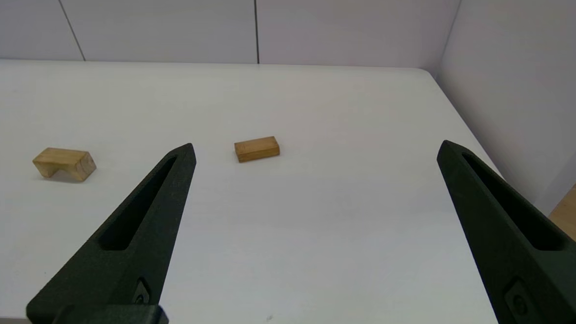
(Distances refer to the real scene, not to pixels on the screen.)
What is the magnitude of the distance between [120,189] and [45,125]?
9.44 inches

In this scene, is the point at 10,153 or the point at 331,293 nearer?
the point at 331,293

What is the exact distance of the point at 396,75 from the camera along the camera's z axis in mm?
693

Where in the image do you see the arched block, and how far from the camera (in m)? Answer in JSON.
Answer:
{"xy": [64, 163], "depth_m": 0.382}

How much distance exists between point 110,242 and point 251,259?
0.868 feet

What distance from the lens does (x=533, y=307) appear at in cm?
7.7

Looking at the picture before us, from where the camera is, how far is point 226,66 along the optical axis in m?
0.685

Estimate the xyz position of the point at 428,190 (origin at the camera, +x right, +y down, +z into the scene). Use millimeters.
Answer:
(188, 38, 431)

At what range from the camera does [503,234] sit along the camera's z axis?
88 millimetres

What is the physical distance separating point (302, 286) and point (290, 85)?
422 millimetres

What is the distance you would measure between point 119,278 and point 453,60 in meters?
0.725

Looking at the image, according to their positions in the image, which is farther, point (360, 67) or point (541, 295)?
point (360, 67)

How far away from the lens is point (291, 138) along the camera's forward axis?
0.495 meters

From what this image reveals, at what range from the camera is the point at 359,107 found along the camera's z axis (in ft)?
1.901

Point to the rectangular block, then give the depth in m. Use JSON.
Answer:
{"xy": [257, 149], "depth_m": 0.446}

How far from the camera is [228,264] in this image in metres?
0.320

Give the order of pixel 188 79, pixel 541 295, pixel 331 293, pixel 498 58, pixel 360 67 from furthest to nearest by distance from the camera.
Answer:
1. pixel 360 67
2. pixel 188 79
3. pixel 498 58
4. pixel 331 293
5. pixel 541 295

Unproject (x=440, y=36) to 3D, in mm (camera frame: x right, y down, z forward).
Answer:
(312, -256, 660)

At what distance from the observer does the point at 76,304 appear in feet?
0.189
